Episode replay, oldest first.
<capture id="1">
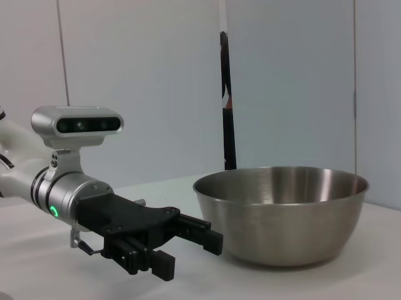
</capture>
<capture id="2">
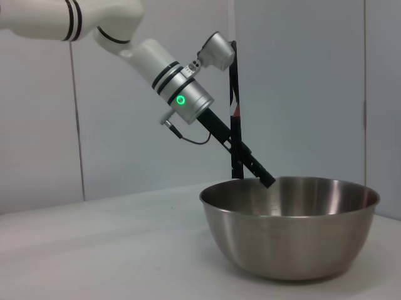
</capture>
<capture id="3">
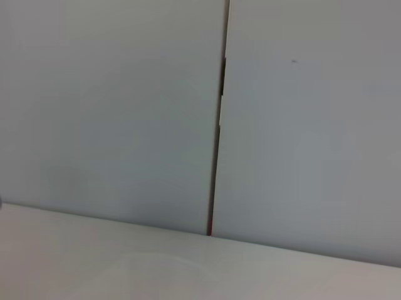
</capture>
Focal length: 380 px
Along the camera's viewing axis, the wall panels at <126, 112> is 461mm out.
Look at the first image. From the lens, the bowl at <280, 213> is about 402mm away.
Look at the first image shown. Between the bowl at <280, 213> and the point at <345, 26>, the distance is 436mm.
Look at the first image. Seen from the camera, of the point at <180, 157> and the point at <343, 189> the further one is the point at <180, 157>.
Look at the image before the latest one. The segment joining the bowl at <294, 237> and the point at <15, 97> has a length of 649mm.
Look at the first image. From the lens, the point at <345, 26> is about 680mm away.
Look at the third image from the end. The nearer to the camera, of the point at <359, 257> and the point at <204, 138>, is the point at <359, 257>.
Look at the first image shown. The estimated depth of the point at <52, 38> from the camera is 809mm.
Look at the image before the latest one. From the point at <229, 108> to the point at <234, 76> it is 95mm.
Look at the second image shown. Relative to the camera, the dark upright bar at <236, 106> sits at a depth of 1050mm.
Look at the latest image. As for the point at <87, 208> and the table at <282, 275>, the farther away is the point at <87, 208>.
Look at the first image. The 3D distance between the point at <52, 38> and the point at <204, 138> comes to 439mm.
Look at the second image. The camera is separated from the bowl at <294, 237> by 398mm.
